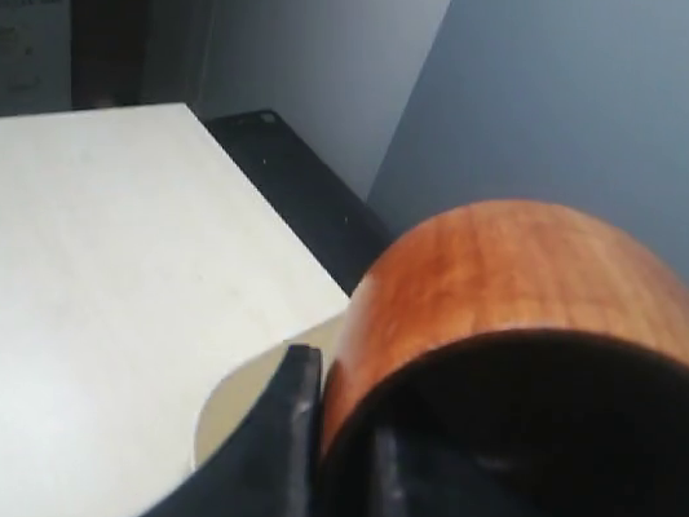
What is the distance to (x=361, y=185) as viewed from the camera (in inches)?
39.93

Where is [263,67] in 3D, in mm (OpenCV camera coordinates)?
(-149, -348, 1146)

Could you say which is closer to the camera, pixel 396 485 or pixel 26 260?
pixel 396 485

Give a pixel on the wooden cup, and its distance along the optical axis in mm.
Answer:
(512, 287), 85 mm

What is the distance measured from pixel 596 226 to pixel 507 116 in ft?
2.279

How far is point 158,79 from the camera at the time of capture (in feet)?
4.900

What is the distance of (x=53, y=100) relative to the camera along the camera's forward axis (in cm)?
137.3

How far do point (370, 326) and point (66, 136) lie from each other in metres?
0.590

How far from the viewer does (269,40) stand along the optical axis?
111.3 cm

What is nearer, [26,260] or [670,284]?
[670,284]

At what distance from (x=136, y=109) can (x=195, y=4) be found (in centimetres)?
70.9

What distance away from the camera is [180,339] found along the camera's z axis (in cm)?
47.9

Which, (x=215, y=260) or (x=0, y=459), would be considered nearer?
(x=0, y=459)

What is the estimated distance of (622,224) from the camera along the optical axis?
681 mm

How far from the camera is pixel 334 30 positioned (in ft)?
3.192

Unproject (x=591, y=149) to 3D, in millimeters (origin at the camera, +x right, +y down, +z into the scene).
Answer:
(266, -118, 686)

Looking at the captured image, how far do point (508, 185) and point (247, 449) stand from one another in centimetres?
74.1

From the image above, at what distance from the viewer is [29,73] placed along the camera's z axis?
1.289m
